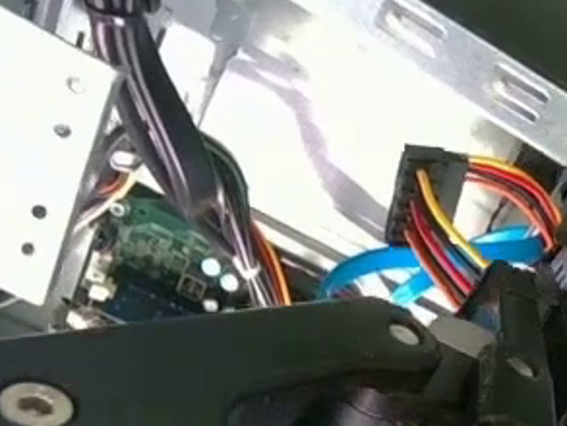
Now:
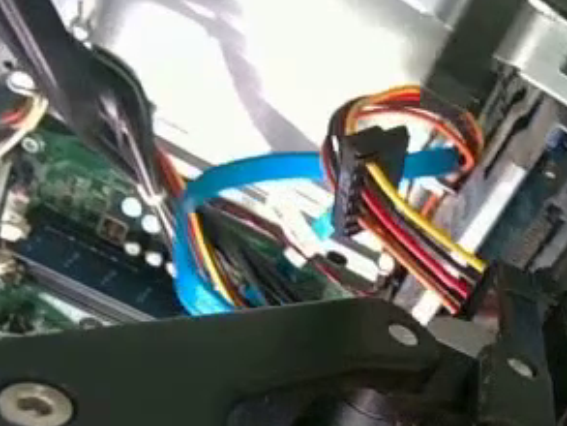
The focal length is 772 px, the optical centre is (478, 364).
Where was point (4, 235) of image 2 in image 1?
[93, 295]
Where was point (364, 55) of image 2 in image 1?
[434, 125]
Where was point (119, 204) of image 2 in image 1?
[198, 263]
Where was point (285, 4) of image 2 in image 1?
[361, 79]
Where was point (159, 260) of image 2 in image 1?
hidden
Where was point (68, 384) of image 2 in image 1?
on the gripper
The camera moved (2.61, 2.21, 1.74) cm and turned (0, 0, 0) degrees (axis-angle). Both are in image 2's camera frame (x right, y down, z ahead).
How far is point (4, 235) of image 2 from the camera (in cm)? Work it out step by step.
Same point in image 1: (93, 295)
Lens distortion: too large to triangulate
Depth ≈ 29.6 cm
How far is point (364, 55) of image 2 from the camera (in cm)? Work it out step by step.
Same point in image 1: (434, 125)
Lens distortion: small
With the camera's turn undone = (434, 125) rotated by (0, 0, 0) degrees = (434, 125)
Shift in x = 434 - 364 = 70 px
Pixels from centre = 434 - 478 = -44 px
Depth = (focal length * move right - pixels from centre * move ahead) / shift = (772 * 2.61 - (-44) * 1.74) / 70 = (2014.92 - (-76.56)) / 70 = 2091.48 / 70 = 29.9 cm
